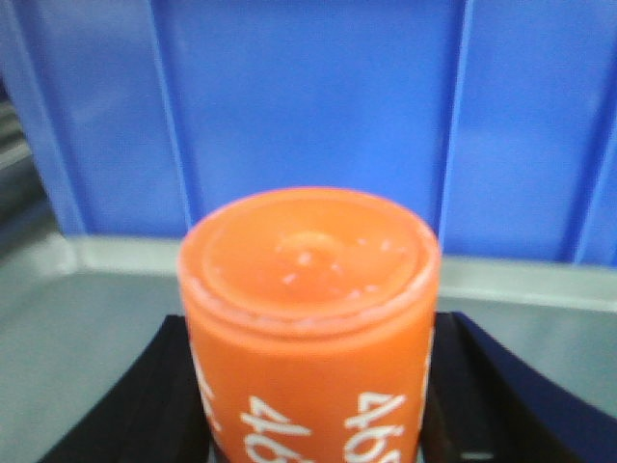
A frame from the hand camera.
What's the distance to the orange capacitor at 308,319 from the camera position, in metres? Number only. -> 0.066
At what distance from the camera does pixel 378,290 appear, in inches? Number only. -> 2.7
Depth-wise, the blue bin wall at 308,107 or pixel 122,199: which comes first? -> blue bin wall at 308,107
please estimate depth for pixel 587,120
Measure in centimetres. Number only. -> 21.9
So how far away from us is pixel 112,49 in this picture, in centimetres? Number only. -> 23.2
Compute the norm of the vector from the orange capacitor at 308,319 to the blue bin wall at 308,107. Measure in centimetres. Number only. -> 18.4
